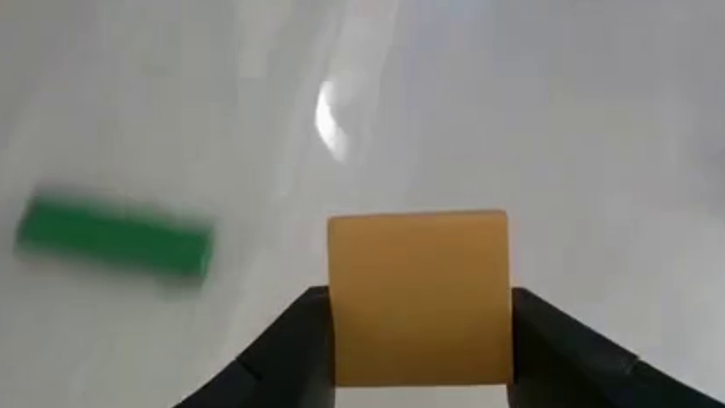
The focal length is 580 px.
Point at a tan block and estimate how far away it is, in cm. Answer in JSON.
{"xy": [420, 295], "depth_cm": 9.0}
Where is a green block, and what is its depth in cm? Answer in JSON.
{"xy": [119, 235], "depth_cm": 22.3}
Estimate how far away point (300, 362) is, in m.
0.073
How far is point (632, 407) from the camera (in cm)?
6.4
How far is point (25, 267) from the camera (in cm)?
22.6
